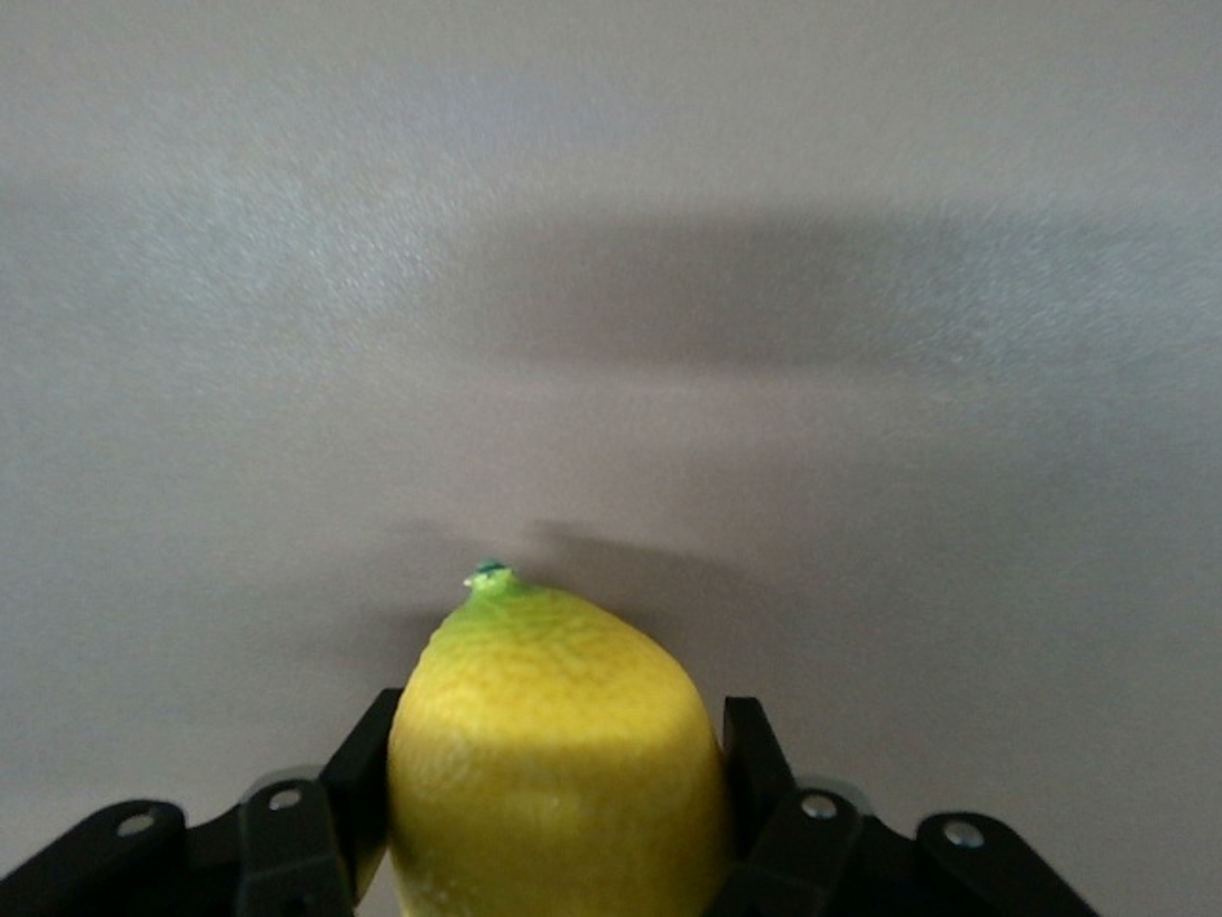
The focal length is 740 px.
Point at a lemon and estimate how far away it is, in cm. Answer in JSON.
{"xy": [558, 778], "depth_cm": 11.5}
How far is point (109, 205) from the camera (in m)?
0.149
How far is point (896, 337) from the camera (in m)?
0.159
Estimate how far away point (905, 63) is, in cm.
14.5
